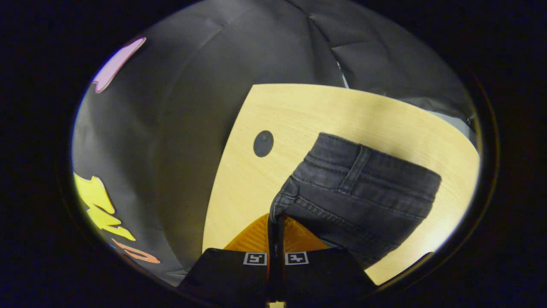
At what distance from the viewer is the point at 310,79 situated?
36.2 cm

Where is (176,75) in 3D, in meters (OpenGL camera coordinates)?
(-0.206, 0.196, -0.176)

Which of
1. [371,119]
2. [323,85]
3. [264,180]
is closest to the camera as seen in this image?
[371,119]

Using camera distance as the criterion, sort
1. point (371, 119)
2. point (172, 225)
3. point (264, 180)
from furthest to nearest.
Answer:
point (172, 225) > point (264, 180) > point (371, 119)

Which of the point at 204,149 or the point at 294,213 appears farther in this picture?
the point at 204,149

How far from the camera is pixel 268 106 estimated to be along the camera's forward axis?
27.8cm

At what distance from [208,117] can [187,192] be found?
0.242 meters

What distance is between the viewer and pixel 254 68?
0.290 m

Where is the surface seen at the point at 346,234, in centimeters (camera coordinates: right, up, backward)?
(8.0, -9.8, -11.4)

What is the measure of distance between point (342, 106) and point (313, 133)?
66 mm

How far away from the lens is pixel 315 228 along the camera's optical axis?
13.1cm

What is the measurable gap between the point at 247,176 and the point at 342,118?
22.3cm

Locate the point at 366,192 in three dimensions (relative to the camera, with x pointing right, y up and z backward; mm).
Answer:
(99, -43, -119)

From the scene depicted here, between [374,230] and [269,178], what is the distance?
0.640 feet

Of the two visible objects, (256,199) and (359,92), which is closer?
(359,92)

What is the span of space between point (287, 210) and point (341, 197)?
65mm

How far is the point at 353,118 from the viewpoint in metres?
0.157

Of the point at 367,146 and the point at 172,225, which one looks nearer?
the point at 367,146

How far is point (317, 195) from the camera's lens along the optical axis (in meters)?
0.149

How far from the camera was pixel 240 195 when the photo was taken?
0.975 feet

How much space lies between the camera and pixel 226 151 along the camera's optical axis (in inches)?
14.47

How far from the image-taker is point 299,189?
16.1 cm

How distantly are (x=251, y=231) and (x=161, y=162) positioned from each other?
27.9cm
